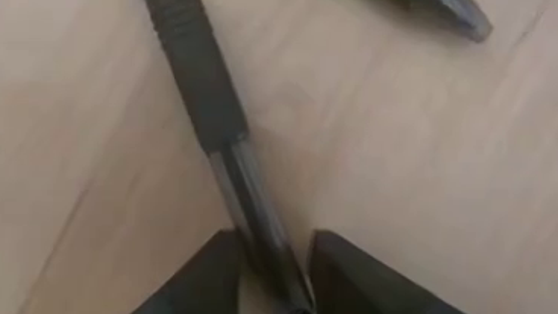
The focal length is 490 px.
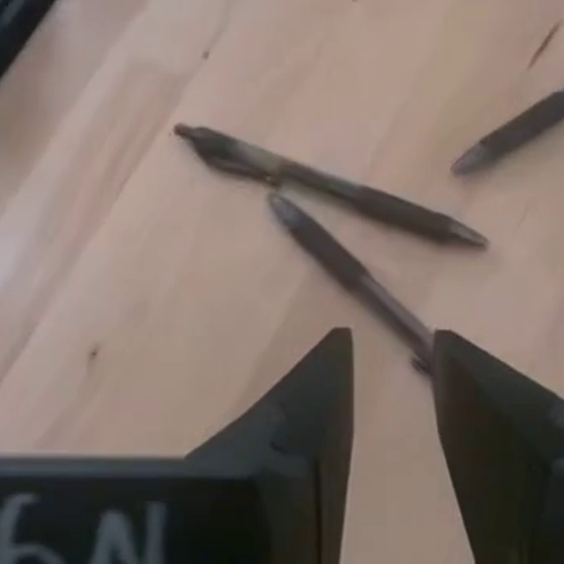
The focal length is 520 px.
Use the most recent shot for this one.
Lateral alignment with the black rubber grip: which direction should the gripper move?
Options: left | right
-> right
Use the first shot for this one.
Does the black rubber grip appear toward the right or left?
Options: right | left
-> left
